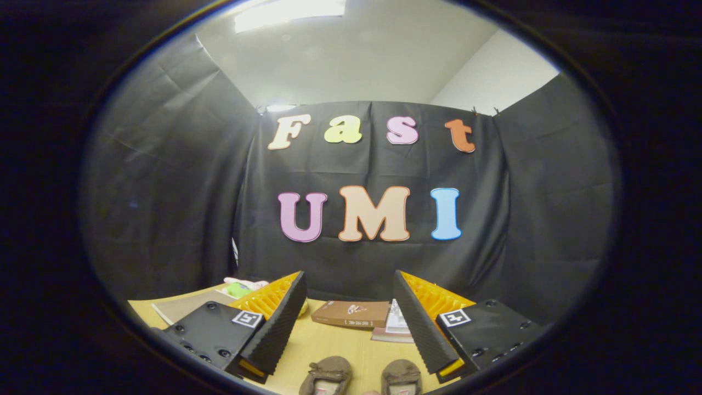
### What's the range from the camera to the booklet near (395, 323)?
428 mm.

### I want to know how far point (378, 123) is from the camera.
1093 mm.

### Report the depth value at point (472, 101).
976 mm.

### Length of the straight line joining point (378, 123) and the booklet near (395, 323)?
1243 mm.

